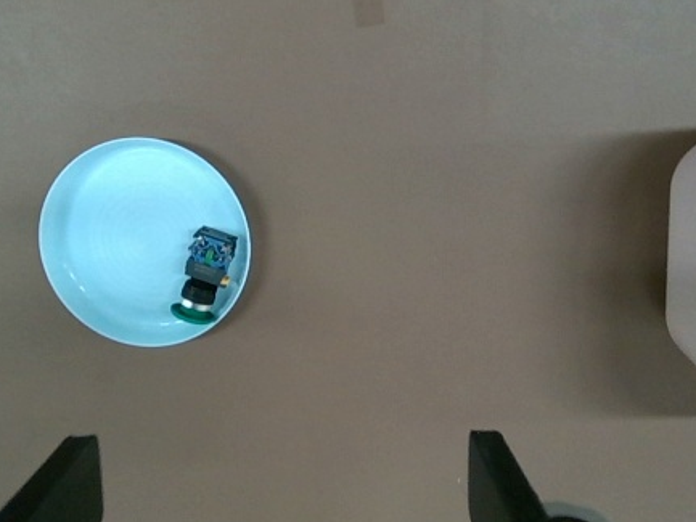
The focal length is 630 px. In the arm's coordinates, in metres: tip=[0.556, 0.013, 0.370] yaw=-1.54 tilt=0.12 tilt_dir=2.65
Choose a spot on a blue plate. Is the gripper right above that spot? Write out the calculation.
Blue plate: pixel (124, 209)
Where the gripper would land: (342, 197)
Offset right in the image ≈ -0.191 m
Offset up in the image ≈ -0.009 m
Image right, in the arm's axes = (cos(yaw), sin(yaw)) = (cos(-1.54), sin(-1.54)) = (0.031, -1.000)
Image up, in the arm's axes = (-sin(yaw), cos(yaw)) = (1.000, 0.031)
Move = offset right * image right + offset up * image up = -0.191 * (0.031, -1.000) + (-0.009) * (1.000, 0.031) = (-0.015, 0.191) m
Target = tip + move = (0.556, 0.013) + (-0.015, 0.191) = (0.541, 0.204) m
Distance to move = sqrt((-0.015)^2 + 0.191^2) = 0.192 m
Lined up (within 0.02 m)? 0.192 >= 0.02, so no
